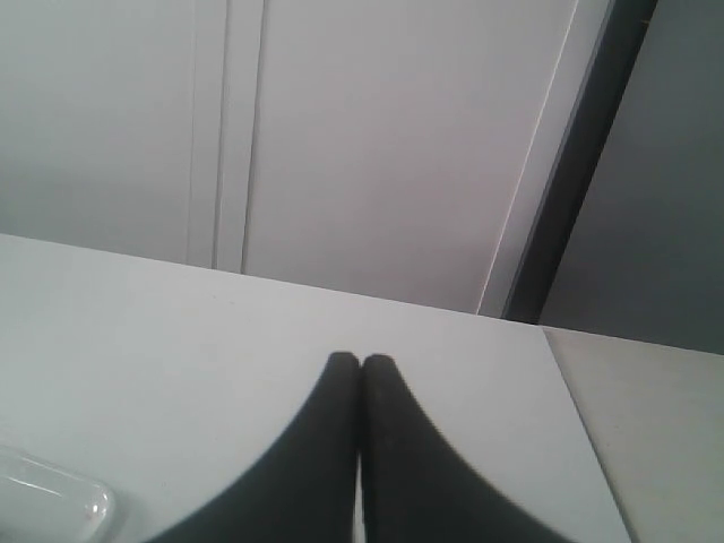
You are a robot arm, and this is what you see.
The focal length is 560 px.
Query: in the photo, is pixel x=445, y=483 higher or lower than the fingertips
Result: Lower
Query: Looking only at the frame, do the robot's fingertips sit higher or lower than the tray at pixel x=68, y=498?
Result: Higher
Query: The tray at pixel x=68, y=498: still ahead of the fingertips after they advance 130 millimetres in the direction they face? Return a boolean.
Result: True
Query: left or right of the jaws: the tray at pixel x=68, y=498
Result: left
